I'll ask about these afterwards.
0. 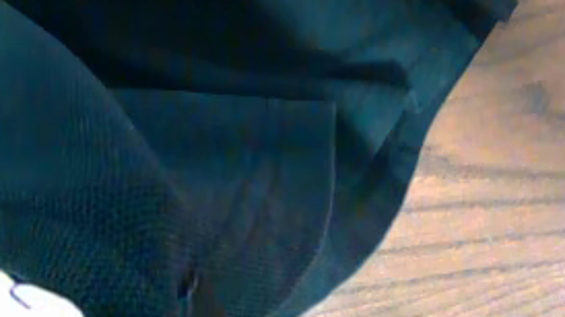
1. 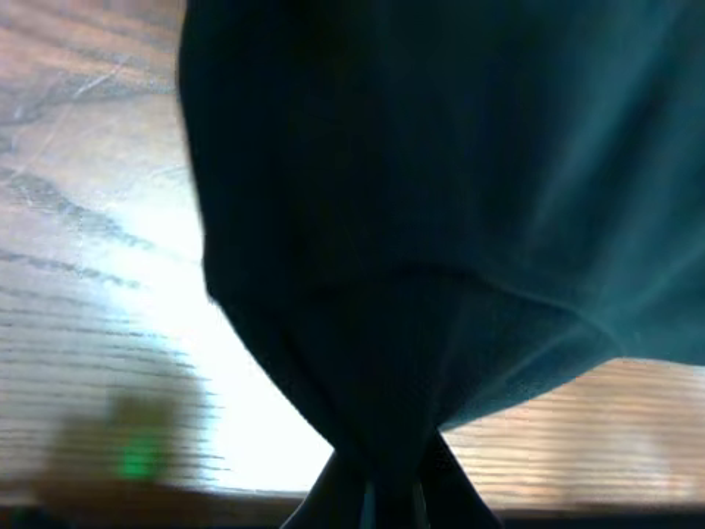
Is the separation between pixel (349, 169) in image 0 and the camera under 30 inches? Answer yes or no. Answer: Yes.
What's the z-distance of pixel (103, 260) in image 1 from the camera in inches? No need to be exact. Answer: 8
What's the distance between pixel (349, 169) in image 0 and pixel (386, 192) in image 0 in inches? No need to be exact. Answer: 1
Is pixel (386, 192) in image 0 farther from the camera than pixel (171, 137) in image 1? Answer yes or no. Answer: Yes.
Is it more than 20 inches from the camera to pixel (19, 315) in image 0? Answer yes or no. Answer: No.
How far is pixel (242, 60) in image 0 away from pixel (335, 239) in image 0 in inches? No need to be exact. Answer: 4
